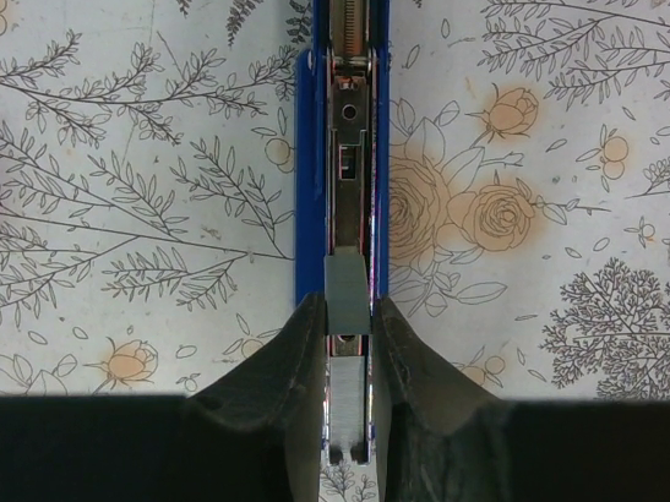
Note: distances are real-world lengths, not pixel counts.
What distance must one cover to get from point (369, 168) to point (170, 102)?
7.7 centimetres

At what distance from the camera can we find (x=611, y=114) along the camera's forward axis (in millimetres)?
197

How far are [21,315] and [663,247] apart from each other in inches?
9.90

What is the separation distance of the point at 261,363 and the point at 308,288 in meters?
0.097

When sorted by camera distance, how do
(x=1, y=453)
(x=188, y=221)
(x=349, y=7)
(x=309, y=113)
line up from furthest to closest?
(x=188, y=221)
(x=309, y=113)
(x=349, y=7)
(x=1, y=453)

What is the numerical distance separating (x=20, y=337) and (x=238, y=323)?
8.1 cm

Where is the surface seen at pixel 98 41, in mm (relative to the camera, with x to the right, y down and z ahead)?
(-80, -71, 180)

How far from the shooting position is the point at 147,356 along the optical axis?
20.6cm

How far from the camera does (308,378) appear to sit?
0.291ft

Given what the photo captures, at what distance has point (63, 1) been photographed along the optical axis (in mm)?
176

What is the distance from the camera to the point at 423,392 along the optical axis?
0.080 m

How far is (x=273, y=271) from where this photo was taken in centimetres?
20.2

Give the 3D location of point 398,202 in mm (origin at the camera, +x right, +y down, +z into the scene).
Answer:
(24, -18, 199)

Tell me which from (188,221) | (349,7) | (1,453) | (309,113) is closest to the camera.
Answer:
(1,453)

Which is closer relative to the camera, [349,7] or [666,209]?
[349,7]

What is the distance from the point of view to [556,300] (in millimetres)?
212

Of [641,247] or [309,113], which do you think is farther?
[641,247]

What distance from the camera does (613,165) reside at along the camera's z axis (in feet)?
0.661

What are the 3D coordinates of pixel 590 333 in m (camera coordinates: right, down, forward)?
(0.107, 0.034, 0.216)

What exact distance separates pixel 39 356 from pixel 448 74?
7.29 inches

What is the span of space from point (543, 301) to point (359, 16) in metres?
0.132

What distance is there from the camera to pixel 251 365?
0.310 feet

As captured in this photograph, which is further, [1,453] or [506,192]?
[506,192]
